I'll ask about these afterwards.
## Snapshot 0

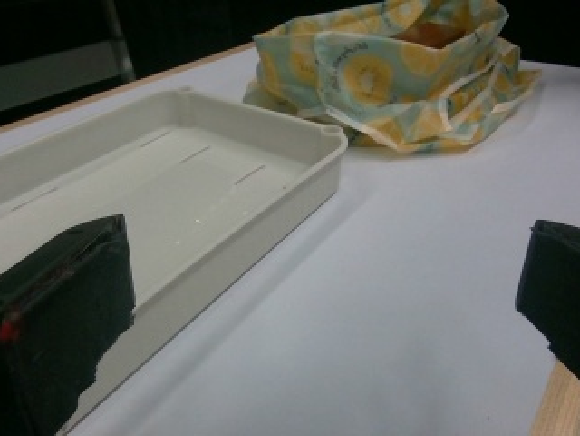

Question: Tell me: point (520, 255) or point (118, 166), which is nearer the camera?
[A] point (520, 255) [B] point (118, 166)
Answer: A

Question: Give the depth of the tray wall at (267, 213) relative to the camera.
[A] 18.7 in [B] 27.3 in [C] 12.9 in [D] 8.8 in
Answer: D

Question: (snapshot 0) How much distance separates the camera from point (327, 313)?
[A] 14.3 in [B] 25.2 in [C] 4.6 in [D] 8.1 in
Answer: D

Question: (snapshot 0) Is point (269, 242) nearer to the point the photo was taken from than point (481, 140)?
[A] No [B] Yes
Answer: B

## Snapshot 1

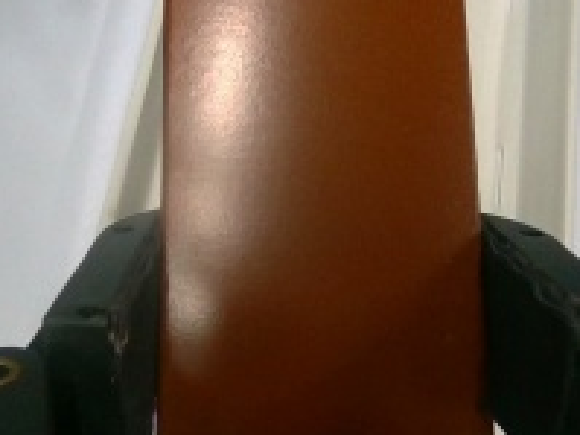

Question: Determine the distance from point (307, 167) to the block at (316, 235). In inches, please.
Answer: 0.4 in

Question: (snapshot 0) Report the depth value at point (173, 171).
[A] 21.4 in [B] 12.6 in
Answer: B

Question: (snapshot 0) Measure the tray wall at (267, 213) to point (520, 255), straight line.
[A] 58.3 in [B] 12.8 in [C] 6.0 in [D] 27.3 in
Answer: C

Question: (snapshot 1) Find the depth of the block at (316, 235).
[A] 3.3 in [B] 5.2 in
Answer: A

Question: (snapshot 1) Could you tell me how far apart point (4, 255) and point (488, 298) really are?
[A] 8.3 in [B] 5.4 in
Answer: A

